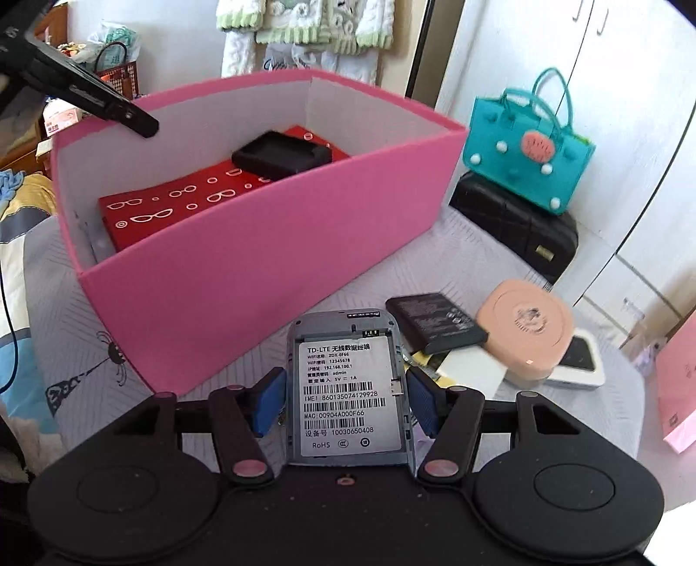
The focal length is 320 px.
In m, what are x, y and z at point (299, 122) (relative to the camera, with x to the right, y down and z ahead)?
(-0.053, -0.218, 0.348)

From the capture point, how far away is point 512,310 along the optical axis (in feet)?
0.72

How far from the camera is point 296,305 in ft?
0.70

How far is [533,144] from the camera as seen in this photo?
22.70 inches

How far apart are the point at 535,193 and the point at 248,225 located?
2.565 feet

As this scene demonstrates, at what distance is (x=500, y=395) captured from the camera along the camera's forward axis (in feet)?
0.69

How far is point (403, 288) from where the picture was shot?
0.26 m

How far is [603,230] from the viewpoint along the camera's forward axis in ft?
2.33

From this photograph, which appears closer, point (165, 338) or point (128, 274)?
point (128, 274)

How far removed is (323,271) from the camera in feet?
0.68

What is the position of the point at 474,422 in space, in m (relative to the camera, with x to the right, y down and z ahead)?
(0.033, 0.030, 0.073)

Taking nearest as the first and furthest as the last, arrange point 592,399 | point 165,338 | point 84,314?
point 165,338, point 84,314, point 592,399

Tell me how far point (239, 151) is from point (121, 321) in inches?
10.14

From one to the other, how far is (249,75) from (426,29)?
0.61 meters

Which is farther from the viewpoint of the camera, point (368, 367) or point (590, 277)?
point (590, 277)

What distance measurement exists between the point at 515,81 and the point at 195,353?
3.244 feet

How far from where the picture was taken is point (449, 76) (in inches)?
30.44

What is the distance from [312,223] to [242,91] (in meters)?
0.22

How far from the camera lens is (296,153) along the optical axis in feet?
1.06

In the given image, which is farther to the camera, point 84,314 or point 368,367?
point 84,314

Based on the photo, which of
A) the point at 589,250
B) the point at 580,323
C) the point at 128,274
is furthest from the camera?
the point at 589,250

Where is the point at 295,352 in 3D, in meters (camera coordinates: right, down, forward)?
(-0.019, 0.020, 0.128)

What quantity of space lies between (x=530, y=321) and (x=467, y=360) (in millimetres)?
62
